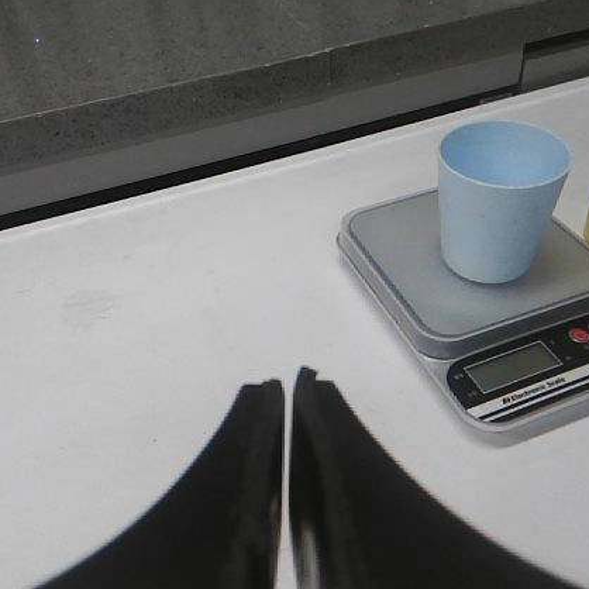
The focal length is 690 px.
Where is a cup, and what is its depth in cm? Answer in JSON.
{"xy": [502, 168], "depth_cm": 44.8}
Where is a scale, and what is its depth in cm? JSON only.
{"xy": [530, 354], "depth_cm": 42.0}
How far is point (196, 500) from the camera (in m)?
0.080
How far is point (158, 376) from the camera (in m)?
0.452
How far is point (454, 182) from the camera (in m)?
0.400
